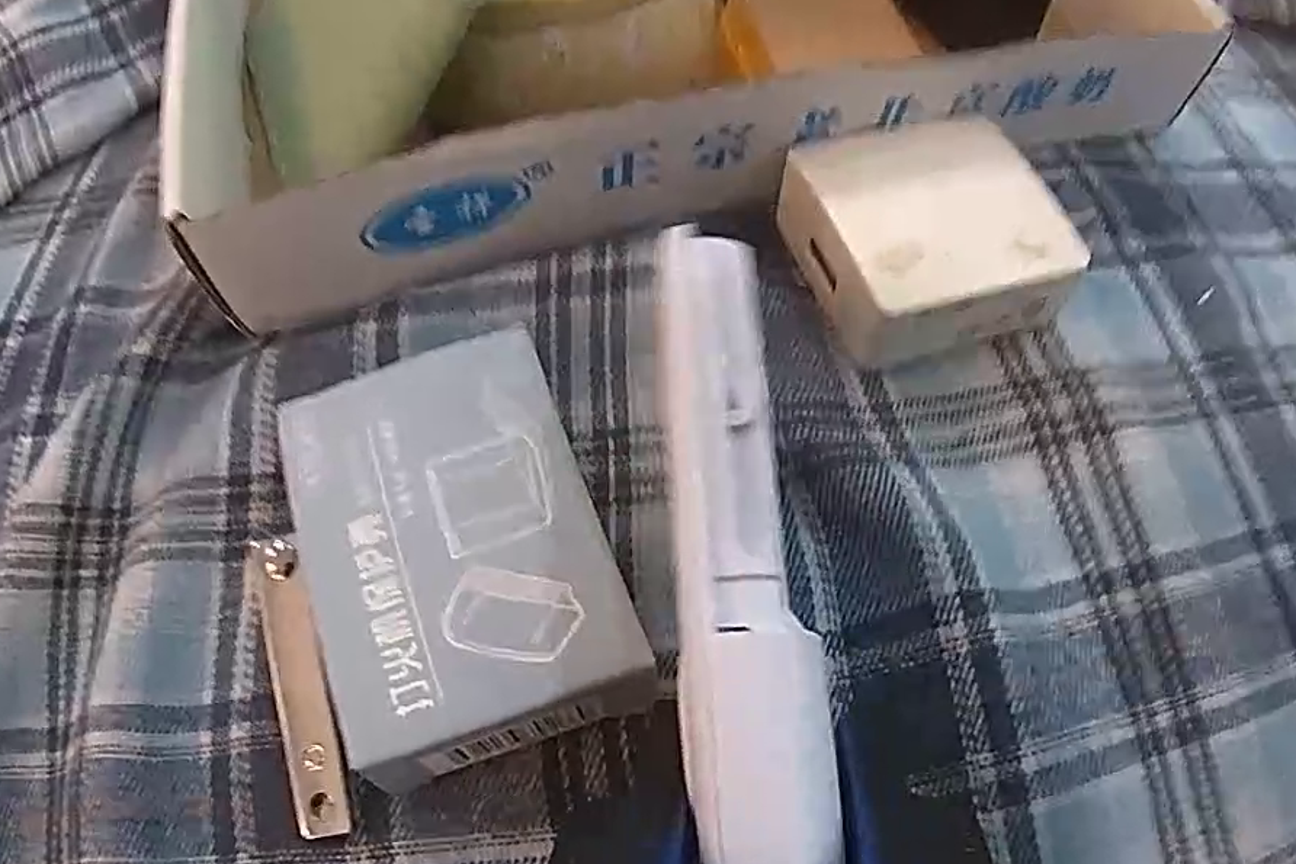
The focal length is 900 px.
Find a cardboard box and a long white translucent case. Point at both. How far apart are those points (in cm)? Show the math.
Cardboard box: pixel (709, 172), depth ≈ 16.3 cm
Long white translucent case: pixel (753, 680), depth ≈ 9.6 cm
Gap in the image plane ≈ 8.3 cm
Depth gap = 16.3 - 9.6 = 6.7 cm
Total distance = sqrt(gap in the image plane^2 + depth gap^2) = sqrt(8.3^2 + 6.7^2) = 10.7 cm
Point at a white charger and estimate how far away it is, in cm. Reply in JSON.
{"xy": [929, 235], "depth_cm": 15.9}
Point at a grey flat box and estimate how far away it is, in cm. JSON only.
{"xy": [465, 535], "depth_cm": 12.6}
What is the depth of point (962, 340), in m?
0.170
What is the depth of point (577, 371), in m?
0.160
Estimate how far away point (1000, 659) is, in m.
0.146
